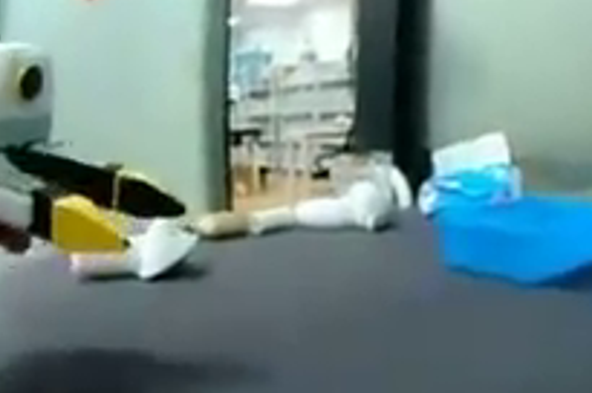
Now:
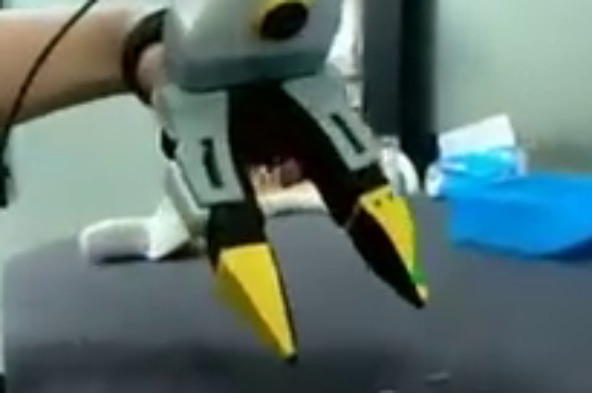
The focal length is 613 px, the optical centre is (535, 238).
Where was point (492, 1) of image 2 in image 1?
[488, 12]
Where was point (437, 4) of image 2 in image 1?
[433, 14]
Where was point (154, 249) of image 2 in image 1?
[146, 268]
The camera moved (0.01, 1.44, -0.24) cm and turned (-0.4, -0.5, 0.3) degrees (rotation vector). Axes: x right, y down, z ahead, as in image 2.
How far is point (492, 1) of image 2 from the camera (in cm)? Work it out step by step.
In image 1: (488, 12)
Lens distortion: too large to triangulate
Depth ≈ 90.8 cm
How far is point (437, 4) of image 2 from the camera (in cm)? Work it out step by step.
In image 1: (433, 14)
Lens distortion: too large to triangulate
Depth ≈ 99.2 cm
